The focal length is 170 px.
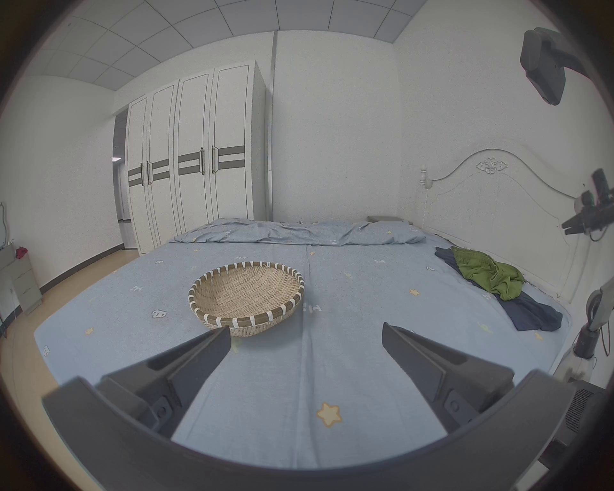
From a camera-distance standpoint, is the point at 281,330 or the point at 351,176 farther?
the point at 351,176

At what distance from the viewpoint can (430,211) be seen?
121.0 cm

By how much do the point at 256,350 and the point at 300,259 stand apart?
0.446 m

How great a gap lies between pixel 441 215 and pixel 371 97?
1565 mm

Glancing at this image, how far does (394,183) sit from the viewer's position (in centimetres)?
180.8

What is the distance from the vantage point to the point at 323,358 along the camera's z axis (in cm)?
26.8

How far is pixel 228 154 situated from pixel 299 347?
58.20 inches

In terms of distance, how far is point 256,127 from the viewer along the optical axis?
127.1 cm

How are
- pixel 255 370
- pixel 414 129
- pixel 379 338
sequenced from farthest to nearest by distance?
pixel 414 129 → pixel 379 338 → pixel 255 370

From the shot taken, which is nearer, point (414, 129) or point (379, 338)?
point (379, 338)

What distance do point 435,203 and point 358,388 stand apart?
147.9 centimetres

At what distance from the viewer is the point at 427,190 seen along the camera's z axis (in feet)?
4.033

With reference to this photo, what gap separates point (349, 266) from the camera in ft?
2.114

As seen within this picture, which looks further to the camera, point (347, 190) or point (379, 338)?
point (347, 190)

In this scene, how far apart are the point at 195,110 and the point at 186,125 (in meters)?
0.158

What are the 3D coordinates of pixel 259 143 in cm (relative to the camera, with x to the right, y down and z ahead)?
(-46.0, -100.5, 142.9)

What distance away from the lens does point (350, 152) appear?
169.3 centimetres

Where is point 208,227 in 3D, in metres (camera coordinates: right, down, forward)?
(-0.695, -0.133, 1.075)

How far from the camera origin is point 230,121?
111.5cm

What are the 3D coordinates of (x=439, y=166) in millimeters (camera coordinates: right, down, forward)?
(1085, -651, 1054)

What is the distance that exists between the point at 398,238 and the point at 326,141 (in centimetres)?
137.2

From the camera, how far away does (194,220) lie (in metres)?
1.382

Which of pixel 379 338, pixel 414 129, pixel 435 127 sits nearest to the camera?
pixel 379 338
